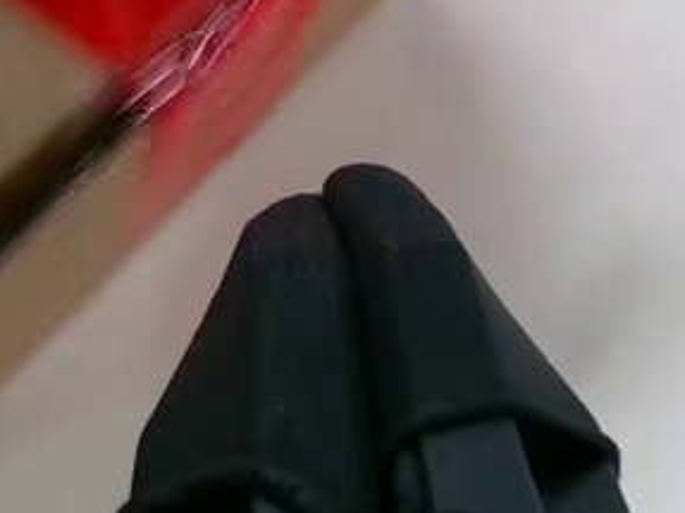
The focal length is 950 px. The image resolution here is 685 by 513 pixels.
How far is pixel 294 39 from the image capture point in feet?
0.508

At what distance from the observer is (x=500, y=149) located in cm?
18.6

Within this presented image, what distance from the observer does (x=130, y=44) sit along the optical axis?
0.366ft

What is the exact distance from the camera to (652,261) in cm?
18.2

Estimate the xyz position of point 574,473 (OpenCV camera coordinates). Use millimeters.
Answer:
(15, 14, 66)

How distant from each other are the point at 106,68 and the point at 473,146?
9.3 cm

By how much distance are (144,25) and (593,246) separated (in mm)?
102

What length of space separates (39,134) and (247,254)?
3.7 cm

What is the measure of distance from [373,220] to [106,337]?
8.6 centimetres

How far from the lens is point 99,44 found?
111 millimetres

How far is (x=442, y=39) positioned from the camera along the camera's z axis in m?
0.194

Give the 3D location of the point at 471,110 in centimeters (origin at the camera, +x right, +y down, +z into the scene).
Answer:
(2.6, -3.0, 18.8)

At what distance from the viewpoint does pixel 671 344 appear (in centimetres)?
17.5

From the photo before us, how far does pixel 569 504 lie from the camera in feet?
0.210

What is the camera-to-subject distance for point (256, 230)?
88 mm

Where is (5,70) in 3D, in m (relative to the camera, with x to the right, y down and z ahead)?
(-0.040, -0.022, 0.107)
